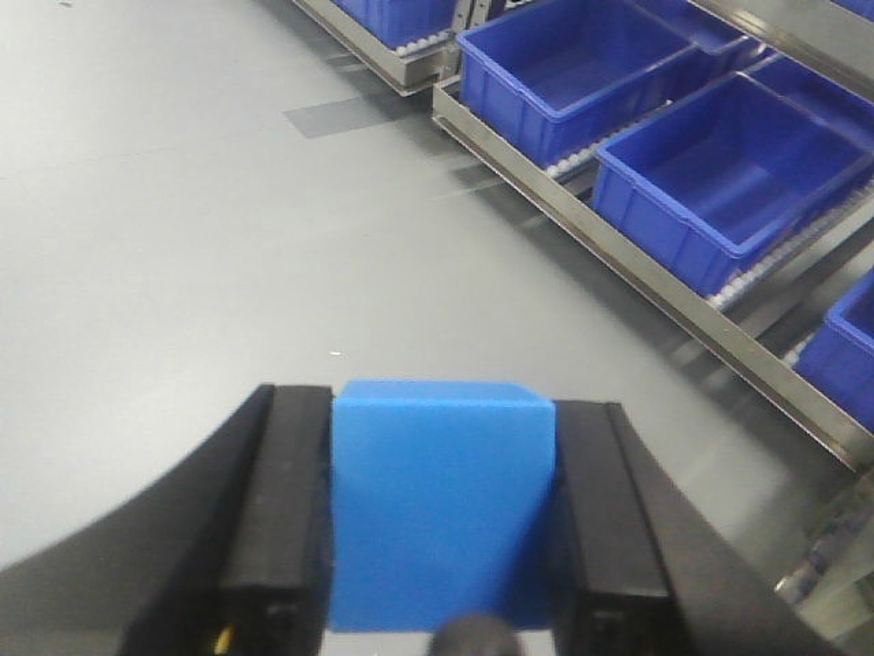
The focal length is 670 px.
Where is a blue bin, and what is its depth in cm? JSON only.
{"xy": [729, 170], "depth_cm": 149.6}
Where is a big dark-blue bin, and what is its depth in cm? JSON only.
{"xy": [560, 74], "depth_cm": 165.8}
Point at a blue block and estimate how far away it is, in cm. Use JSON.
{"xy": [444, 465], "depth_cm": 10.9}
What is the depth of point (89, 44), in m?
1.837
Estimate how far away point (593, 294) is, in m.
1.549
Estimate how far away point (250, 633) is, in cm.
8.0
